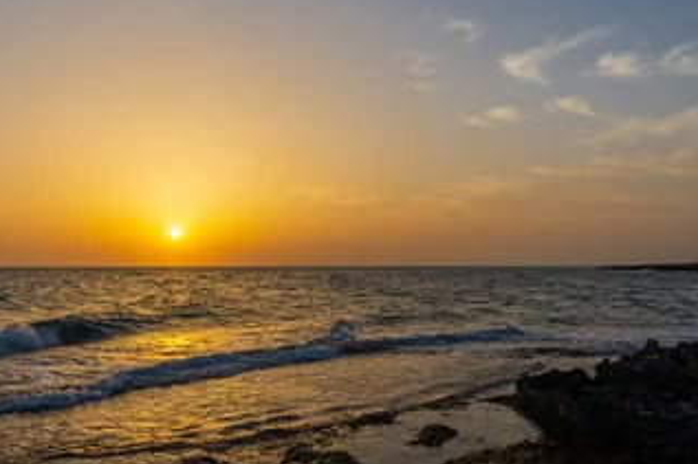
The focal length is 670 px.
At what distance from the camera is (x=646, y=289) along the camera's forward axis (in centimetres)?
6870

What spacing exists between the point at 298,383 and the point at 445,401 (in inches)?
156

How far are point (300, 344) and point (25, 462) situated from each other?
47.2ft

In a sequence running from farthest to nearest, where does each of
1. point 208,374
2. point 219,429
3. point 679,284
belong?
point 679,284 > point 208,374 > point 219,429

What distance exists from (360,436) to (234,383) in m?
6.02

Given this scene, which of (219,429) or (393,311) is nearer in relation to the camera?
(219,429)

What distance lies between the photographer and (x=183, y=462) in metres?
9.50

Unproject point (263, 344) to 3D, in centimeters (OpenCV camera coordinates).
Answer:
(-312, 409, 2390)

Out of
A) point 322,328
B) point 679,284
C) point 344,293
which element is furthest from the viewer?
point 679,284

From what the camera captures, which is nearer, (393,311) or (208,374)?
(208,374)

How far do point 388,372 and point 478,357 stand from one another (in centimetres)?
430

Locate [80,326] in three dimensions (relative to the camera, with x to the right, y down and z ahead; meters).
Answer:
(-11.33, 4.05, 27.52)

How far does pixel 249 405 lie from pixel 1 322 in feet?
70.2

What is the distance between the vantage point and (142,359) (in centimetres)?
2062

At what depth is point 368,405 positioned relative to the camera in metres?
13.8

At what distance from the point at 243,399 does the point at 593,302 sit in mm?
38827

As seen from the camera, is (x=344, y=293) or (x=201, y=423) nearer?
(x=201, y=423)

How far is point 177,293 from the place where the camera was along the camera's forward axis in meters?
58.8

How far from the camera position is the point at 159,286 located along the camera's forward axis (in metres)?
74.1

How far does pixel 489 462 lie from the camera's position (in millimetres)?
9348

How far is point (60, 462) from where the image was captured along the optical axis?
970 centimetres

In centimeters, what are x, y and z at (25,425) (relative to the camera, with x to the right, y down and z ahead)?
(-598, 360, 1194)

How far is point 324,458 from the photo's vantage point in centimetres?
970
